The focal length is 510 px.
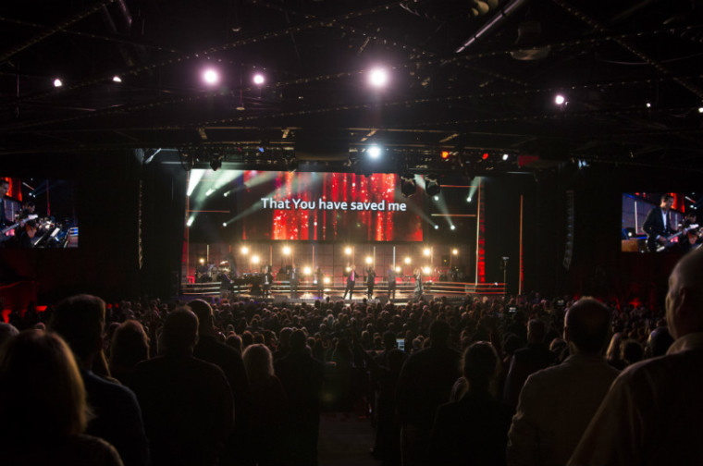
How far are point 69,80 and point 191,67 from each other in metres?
1.83

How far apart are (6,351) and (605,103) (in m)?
9.90

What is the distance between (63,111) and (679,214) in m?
19.9

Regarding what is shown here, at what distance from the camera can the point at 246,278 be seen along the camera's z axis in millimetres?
21969

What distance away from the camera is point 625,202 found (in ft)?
63.5

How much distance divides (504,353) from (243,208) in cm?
1953

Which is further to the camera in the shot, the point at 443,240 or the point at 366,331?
the point at 443,240

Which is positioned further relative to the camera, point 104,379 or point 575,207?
point 575,207

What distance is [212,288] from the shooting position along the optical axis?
21.9 m

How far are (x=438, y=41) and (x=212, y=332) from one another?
16.8ft

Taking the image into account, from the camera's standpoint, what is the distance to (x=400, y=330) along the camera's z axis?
9.43m

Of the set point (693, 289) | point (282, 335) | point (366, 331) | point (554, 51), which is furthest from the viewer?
point (366, 331)

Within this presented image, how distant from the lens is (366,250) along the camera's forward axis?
27.6m

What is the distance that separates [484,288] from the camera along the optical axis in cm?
2386

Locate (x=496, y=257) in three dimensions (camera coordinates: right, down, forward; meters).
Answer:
(6.96, 1.18, 24.33)

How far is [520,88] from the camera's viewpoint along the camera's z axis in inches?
292

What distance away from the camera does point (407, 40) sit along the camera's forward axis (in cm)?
652

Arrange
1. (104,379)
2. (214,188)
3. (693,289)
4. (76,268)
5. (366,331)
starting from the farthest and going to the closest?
(214,188), (76,268), (366,331), (104,379), (693,289)

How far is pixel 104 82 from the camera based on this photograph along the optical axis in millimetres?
8484

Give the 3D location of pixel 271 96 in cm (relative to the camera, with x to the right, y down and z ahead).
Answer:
(-147, -251, 930)

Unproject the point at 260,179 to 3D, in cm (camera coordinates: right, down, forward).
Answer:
(-428, -250, 2377)

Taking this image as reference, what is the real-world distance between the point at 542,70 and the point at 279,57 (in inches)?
157

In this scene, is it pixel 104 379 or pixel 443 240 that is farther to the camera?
pixel 443 240
